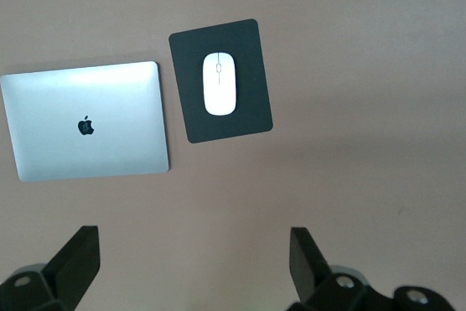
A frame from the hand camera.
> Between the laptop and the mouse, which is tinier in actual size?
The mouse
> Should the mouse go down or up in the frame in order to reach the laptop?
Down
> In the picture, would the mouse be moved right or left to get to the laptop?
Left
